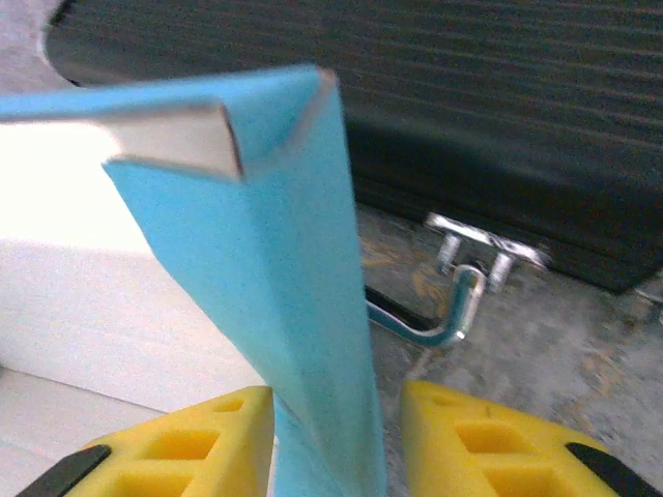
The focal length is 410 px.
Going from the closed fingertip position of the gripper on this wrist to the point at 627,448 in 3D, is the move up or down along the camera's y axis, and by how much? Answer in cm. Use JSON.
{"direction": "down", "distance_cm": 2.2}

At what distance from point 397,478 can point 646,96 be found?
0.415ft

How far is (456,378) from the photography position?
136mm

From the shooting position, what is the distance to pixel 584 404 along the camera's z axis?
122mm

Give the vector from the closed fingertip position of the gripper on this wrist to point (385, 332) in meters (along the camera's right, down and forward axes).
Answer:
(0.018, -0.005, 0.055)

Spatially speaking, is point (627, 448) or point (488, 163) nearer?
point (488, 163)

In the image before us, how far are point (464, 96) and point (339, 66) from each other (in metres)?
0.04

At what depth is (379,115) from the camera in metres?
0.10

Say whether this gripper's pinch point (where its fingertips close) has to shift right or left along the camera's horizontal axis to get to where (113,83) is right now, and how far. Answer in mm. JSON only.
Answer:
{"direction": "left", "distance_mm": 84}

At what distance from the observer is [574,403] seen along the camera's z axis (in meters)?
0.12

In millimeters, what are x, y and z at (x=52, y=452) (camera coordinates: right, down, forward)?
(-127, 92, 181)

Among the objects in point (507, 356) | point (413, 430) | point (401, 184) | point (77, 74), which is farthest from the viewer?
point (77, 74)

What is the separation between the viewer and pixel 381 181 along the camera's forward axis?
11.5 cm

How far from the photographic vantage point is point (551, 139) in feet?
0.28

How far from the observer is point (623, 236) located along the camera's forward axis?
8.2 cm

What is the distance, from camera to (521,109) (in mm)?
87

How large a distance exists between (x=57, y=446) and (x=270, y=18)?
0.656 ft

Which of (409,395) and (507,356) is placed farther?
(507,356)

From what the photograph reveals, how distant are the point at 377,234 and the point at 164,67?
9.6 centimetres

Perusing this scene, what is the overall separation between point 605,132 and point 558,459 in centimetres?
6.2

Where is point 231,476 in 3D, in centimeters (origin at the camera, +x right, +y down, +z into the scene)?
(-1.5, 3.5, 6.1)

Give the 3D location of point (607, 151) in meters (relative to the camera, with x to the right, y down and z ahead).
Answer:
(0.054, -0.019, 0.079)

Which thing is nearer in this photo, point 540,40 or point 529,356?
point 540,40

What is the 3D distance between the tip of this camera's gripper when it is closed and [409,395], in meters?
0.02

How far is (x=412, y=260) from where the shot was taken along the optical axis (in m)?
0.15

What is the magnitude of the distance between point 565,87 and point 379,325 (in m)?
0.10

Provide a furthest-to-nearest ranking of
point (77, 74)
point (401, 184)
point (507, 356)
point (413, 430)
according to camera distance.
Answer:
point (77, 74), point (507, 356), point (401, 184), point (413, 430)
